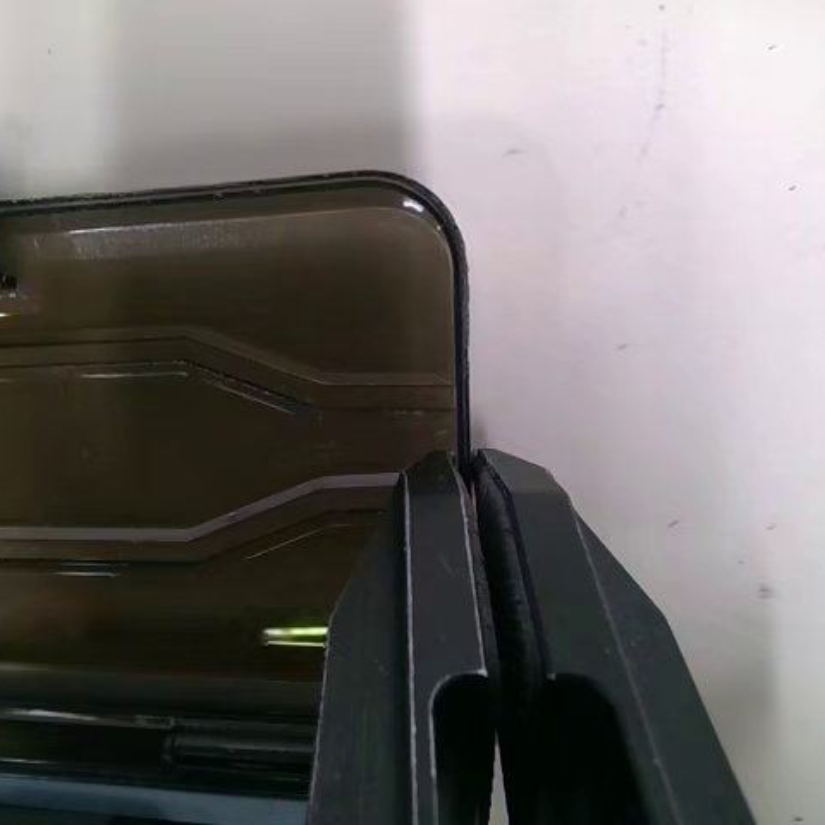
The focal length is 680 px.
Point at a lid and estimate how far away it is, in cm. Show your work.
Position in the image: (128, 420)
Endpoints: (147, 193), (147, 769)
Size in pixels = 769 - 193 = 576 px
Actual size ~ 9.0 cm
Depth = focal length * actual size / size in pixels = 680 * 9.0 / 576 = 10.6 cm
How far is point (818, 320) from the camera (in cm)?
10.3
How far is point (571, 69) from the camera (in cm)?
10.8
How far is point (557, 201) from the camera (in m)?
0.108
